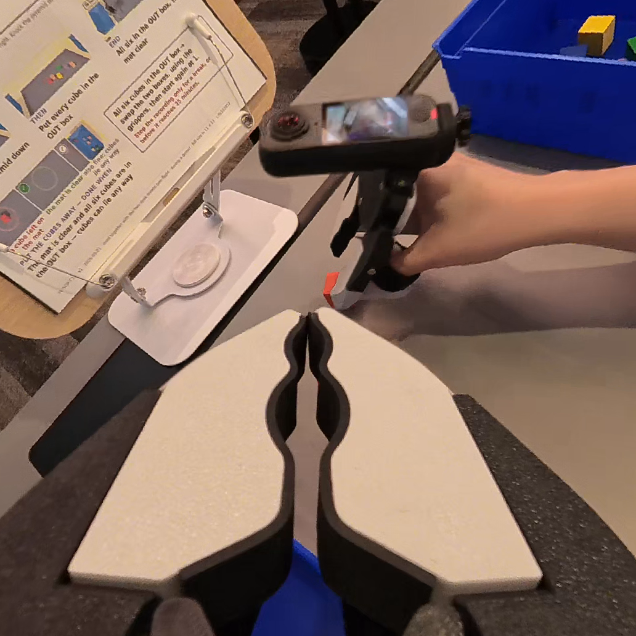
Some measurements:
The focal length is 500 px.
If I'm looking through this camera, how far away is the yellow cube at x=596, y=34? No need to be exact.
From the viewpoint of this photo, the yellow cube at x=596, y=34 is 51 centimeters away.

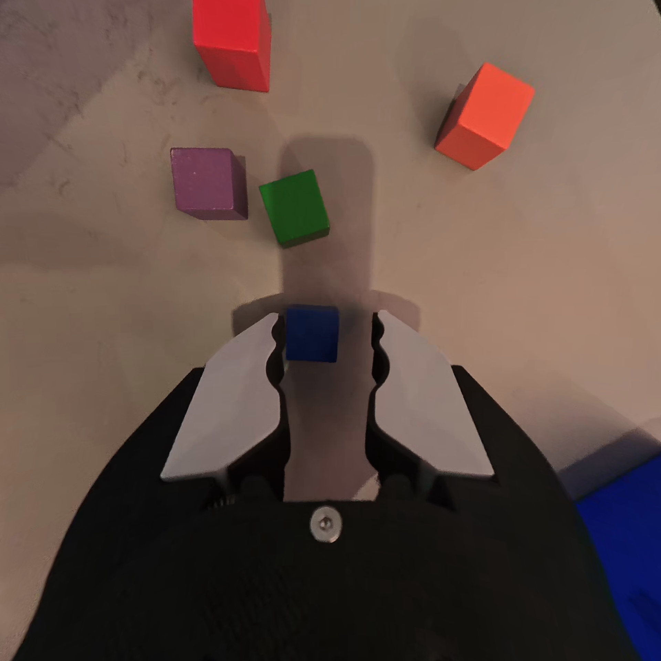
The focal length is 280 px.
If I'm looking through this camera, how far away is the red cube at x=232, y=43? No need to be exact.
From the viewpoint of this photo, the red cube at x=232, y=43 is 11 centimeters away.

